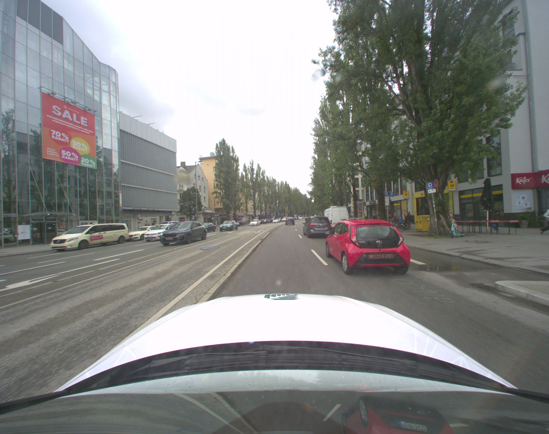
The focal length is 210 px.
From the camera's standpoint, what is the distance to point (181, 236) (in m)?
14.2

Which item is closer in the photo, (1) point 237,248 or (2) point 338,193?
(1) point 237,248

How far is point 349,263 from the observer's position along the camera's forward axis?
522cm

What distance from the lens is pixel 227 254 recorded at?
800cm

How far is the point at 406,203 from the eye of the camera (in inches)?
1180

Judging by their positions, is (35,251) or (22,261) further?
(35,251)

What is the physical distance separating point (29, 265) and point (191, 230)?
24.7 ft

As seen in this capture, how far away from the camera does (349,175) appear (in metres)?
29.1

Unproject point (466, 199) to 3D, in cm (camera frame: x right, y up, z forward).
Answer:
(1936, 161, 2119)

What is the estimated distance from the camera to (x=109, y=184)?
27.1 m

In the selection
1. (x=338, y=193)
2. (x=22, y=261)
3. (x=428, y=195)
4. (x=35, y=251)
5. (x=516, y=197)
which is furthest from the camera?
(x=338, y=193)

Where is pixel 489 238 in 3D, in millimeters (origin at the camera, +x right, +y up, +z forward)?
(11205, -1167, 10908)

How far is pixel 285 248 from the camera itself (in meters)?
10.1

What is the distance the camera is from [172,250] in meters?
10.1

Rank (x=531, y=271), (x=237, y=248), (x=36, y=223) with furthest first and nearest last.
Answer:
(x=36, y=223), (x=237, y=248), (x=531, y=271)

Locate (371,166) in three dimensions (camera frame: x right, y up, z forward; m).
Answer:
(7.42, 3.89, 16.35)

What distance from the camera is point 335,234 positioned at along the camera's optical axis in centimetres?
664

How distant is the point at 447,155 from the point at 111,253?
19.3 meters

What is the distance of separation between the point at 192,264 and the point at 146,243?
520 inches

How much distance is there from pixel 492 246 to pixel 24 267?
62.0ft

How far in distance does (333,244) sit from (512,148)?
20.3 m

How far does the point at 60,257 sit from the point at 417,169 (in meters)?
21.9
